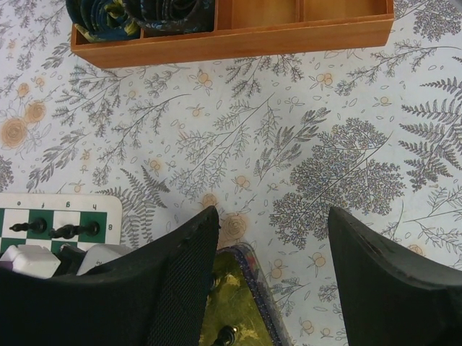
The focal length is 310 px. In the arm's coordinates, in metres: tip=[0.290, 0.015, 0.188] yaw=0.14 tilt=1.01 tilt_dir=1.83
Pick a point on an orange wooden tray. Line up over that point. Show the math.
Orange wooden tray: at (240, 39)
Going straight down, the gripper lands at: (308, 214)
Error right in the picture ~ -0.063 m
Error up in the picture ~ 0.181 m
Picture right, in the arm's axes = (cos(yaw), sin(yaw)) = (cos(0.14), sin(0.14)) = (0.990, 0.140)
Picture up, in the arm's axes = (-sin(yaw), cos(yaw)) = (-0.140, 0.990)
Move = error right * picture right + error up * picture up = -0.063 * (0.990, 0.140) + 0.181 * (-0.140, 0.990) = (-0.088, 0.170) m
New position = tip + move = (0.290, 0.015) + (-0.088, 0.170) = (0.202, 0.185) m
Length of the move = sqrt((-0.088)**2 + 0.170**2) = 0.191 m
Lined up already (within 0.02 m)? 0.191 >= 0.02, so no
